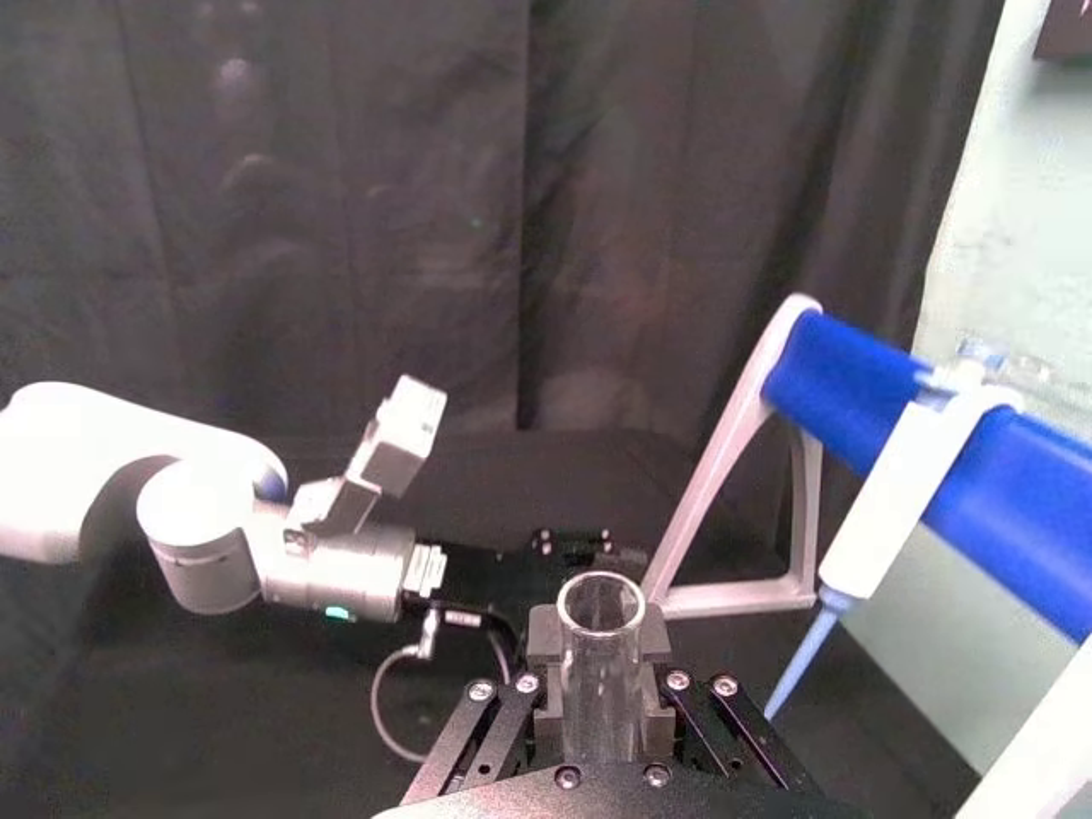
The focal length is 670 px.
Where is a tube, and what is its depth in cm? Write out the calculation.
Position in the image: (601, 604)
Endpoints: (562, 667), (639, 665)
Span in pixels = sqrt((639 - 562)^2 + (667 - 665)^2) = 77 px
Real span: about 1.6 cm
Depth = focal length * real span / span in pixels = 670 * 1.6 / 77 = 13.9 cm
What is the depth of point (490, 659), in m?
0.499
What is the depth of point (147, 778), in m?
0.390
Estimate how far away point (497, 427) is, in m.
0.856
